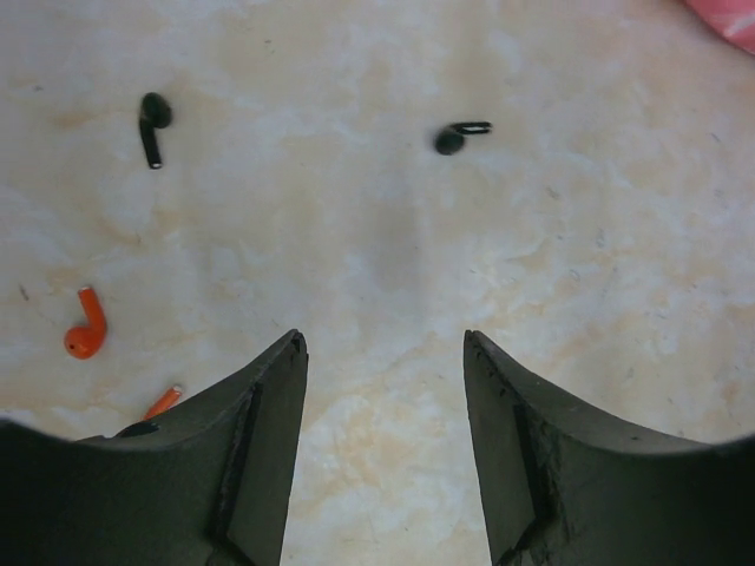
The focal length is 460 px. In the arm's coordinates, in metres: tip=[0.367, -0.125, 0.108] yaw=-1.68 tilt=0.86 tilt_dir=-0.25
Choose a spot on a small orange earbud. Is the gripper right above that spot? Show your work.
Small orange earbud: pixel (83, 341)
Where the gripper would land: (361, 318)
Gap right in the image ≈ -0.129 m
Gap up in the image ≈ -0.007 m
Image right, in the arm's axes = (cos(yaw), sin(yaw)) = (cos(-1.68), sin(-1.68)) = (-0.109, -0.994)
Image up, in the arm's axes = (-sin(yaw), cos(yaw)) = (0.994, -0.109)
Move = gap right * image right + gap up * image up = -0.129 * (-0.109, -0.994) + (-0.007) * (0.994, -0.109) = (0.007, 0.129) m
New position = tip + move = (0.367, -0.125) + (0.007, 0.129) = (0.374, 0.004) m
Distance to move = sqrt(0.007^2 + 0.129^2) = 0.129 m
Lined up (within 0.02 m)? 0.129 >= 0.02, so no
